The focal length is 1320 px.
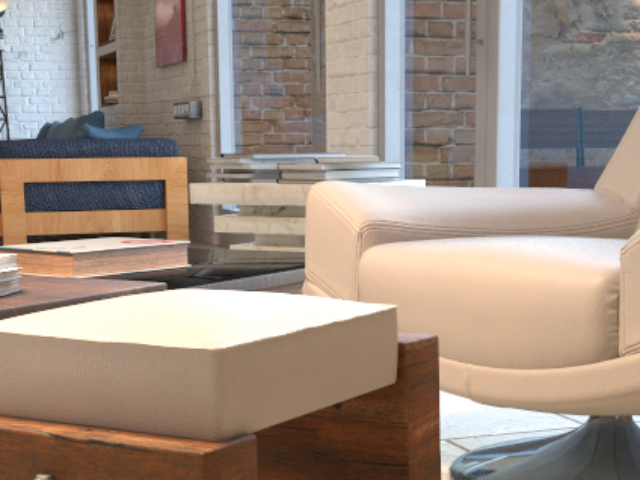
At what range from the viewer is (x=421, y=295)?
2223 millimetres

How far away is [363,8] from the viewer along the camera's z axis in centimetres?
563

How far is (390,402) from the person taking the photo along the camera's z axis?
1.69 m

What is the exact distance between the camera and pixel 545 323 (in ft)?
6.52

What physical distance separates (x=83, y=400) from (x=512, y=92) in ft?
11.1

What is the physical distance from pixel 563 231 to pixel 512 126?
2.00 metres

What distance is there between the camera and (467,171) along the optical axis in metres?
4.96

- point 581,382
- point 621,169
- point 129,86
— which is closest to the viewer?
point 581,382

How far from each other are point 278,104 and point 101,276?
444cm

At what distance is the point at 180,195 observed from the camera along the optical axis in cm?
778

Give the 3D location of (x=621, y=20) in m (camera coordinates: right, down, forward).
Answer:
(0.88, -0.63, 3.97)

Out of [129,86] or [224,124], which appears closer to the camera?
[224,124]

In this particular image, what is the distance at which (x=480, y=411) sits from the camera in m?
3.00

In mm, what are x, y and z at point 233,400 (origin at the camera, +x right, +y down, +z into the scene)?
(-89, 165, 1344)

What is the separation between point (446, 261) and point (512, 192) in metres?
0.55

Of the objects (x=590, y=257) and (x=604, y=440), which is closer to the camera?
(x=590, y=257)

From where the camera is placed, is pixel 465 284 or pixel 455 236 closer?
pixel 465 284

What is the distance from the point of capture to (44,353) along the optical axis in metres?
1.44

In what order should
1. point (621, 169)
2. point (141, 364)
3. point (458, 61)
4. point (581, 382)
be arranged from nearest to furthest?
point (141, 364) → point (581, 382) → point (621, 169) → point (458, 61)

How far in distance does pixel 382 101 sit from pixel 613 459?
3.44 m

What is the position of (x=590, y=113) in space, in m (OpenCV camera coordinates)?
(0.83, -0.38, 4.13)

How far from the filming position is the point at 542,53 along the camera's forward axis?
4.41m

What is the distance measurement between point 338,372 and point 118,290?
634 millimetres
